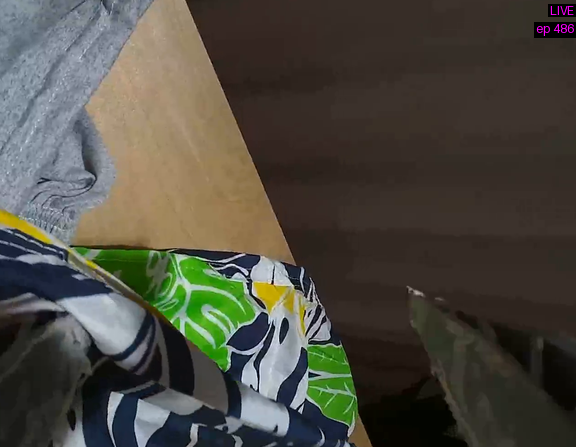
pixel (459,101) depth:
74.7 centimetres
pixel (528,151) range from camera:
74.3 centimetres
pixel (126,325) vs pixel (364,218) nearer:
pixel (126,325)
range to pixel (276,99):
92.4 centimetres
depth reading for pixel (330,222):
109.0 centimetres
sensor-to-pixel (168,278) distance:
21.5 centimetres
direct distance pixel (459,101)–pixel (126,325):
75.7 centimetres
